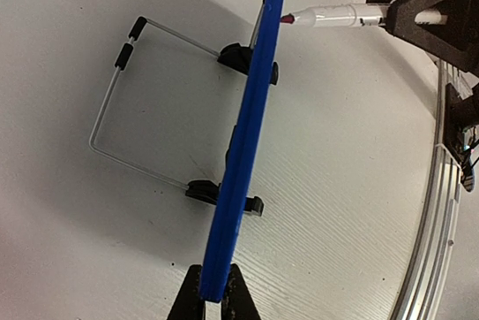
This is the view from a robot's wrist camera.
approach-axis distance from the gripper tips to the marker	5.4 centimetres
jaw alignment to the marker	5.4 centimetres right; 8.0 centimetres up
